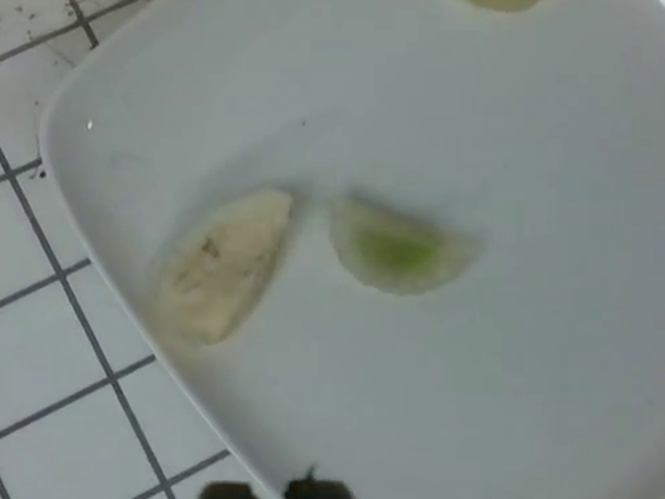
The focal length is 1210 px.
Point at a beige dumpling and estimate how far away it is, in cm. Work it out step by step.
Location: (220, 266)
Endpoints: (177, 334), (273, 189)
Apparent span = √((273 - 177)² + (334 - 189)²) = 174 px
Actual span ≈ 5.7 cm
Depth = focal length · actual span / apparent span = 1210 · 5.7 / 174 = 39.6 cm
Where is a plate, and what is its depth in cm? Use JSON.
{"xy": [588, 126], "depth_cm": 43.7}
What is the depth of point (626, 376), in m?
0.417
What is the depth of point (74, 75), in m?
0.400
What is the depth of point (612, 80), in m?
0.441
